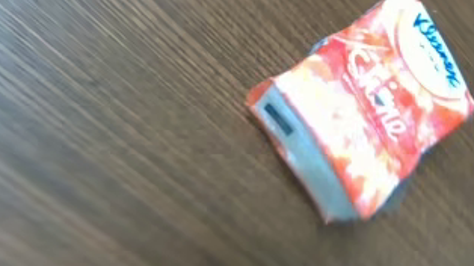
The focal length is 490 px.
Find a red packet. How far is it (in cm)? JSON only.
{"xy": [372, 98], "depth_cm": 16.1}
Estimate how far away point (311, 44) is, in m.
0.189
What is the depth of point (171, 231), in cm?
15.7
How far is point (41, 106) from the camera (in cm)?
14.3
